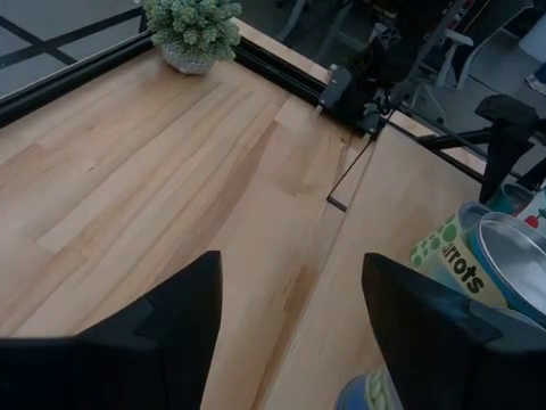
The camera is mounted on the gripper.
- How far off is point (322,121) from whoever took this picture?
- Around 0.713m
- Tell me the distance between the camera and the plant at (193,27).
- Around 0.552m
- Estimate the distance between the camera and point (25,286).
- Around 0.317m
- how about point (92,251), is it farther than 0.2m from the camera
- Yes
